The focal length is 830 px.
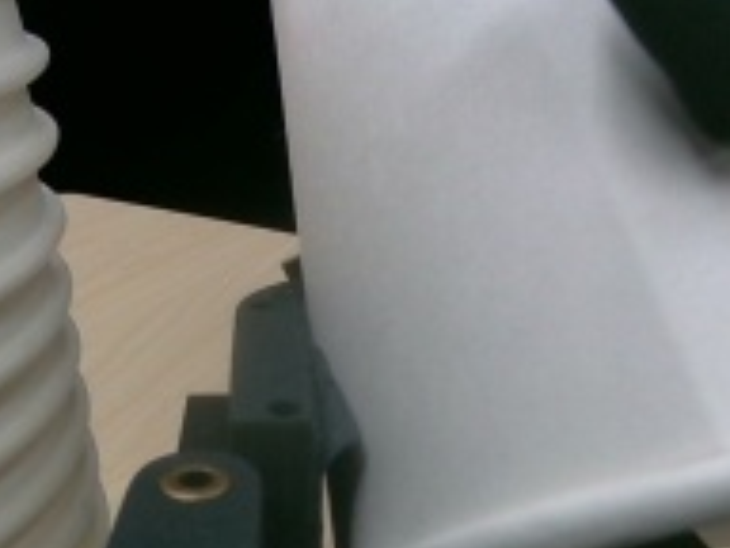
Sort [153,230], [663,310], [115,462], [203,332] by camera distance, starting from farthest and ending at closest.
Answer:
[153,230] > [203,332] > [115,462] > [663,310]

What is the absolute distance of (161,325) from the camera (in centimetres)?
42.7

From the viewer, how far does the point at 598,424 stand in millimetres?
66

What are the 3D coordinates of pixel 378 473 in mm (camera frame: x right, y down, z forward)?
(1, 20, 81)

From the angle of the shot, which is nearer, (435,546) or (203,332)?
(435,546)

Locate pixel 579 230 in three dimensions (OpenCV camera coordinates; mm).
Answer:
(18, -4, 72)

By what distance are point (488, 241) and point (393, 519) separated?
0.027 m

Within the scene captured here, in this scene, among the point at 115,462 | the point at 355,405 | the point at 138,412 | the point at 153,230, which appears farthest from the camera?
the point at 153,230

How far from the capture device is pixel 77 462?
0.132 meters

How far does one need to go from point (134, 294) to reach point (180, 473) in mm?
408

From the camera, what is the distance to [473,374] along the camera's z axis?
2.95 inches

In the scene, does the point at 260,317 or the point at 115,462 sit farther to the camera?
the point at 115,462

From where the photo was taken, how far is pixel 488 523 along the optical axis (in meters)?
0.069

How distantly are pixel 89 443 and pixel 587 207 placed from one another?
3.89 inches

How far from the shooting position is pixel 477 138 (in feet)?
0.260

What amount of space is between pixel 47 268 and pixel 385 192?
60mm

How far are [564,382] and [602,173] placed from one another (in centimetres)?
1.8

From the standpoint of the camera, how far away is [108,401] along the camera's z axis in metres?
0.358

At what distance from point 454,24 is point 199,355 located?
1.102ft

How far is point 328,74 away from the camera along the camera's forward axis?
0.097 metres

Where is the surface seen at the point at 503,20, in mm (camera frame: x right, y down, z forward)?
(12, -23, 79)

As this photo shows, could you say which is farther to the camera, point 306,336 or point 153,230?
point 153,230

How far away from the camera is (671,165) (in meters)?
0.070
